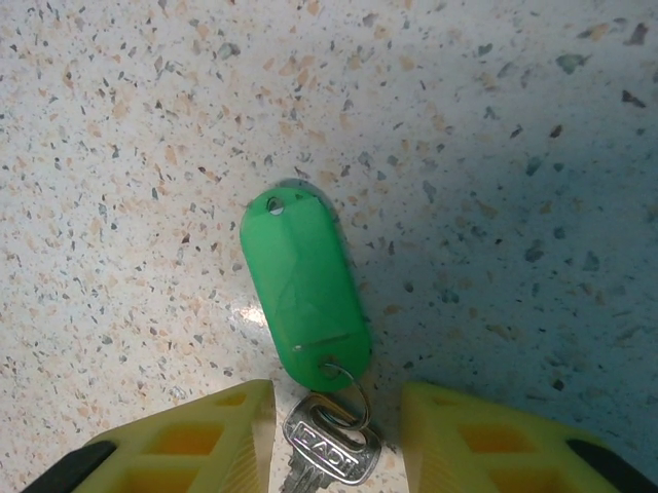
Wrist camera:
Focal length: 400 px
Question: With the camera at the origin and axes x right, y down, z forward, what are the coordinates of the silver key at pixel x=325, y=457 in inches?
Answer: (-0.1, 2.1, 4.0)

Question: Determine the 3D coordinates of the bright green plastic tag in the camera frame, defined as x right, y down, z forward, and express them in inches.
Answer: (-0.4, -0.1, 3.6)

